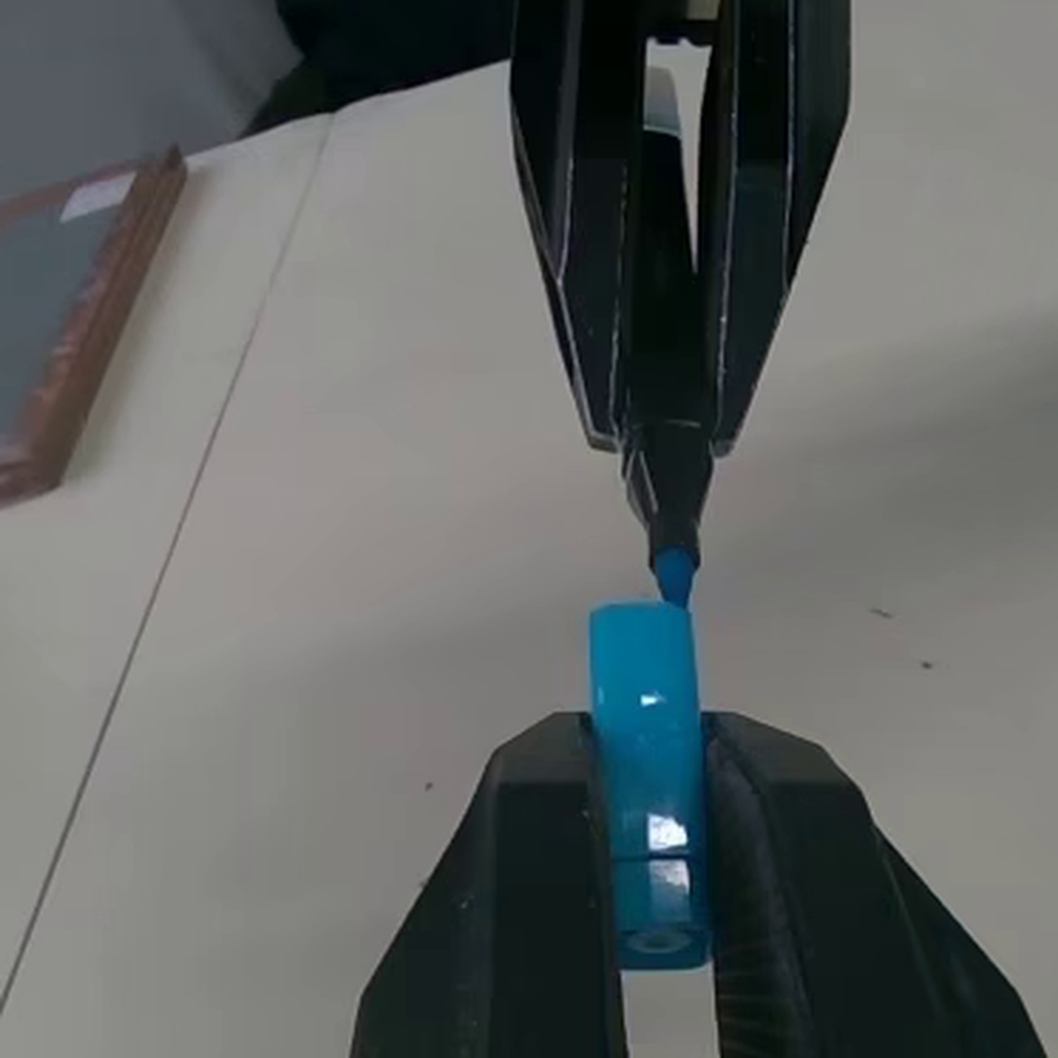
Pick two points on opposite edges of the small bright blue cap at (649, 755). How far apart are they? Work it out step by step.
Real span ≈ 3.2 cm
Edge pixels: (636, 601), (668, 969)
Span in the image = sqrt((668 - 636)^2 + (969 - 601)^2) = 369 px
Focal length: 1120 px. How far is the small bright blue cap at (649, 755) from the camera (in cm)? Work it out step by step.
Distance = focal length * real span / span in the image = 1120 * 3.2 / 369 = 9.7 cm
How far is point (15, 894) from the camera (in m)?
0.271
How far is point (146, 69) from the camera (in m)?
0.867
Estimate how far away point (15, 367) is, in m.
0.455
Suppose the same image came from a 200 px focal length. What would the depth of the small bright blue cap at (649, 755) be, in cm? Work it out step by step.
Distance = focal length * real span / span in the image = 200 * 3.2 / 369 = 1.7 cm
